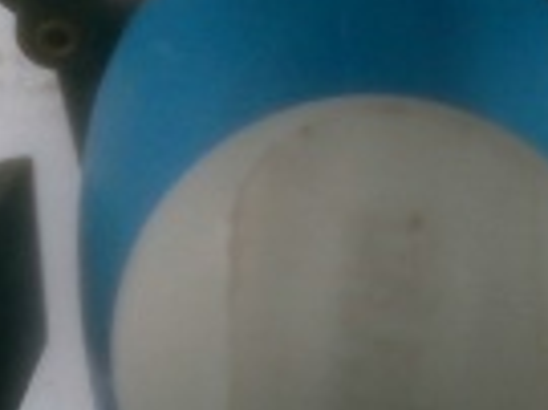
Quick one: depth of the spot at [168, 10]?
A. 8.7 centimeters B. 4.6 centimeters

A

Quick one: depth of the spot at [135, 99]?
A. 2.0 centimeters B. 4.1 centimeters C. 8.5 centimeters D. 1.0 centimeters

C

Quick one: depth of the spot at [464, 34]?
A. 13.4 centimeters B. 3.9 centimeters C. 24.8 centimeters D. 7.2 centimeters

D

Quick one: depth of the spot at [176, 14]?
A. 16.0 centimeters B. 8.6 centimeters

B

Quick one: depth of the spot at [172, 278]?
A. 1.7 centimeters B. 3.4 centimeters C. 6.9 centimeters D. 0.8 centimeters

C

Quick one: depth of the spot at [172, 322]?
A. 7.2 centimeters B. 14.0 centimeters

A

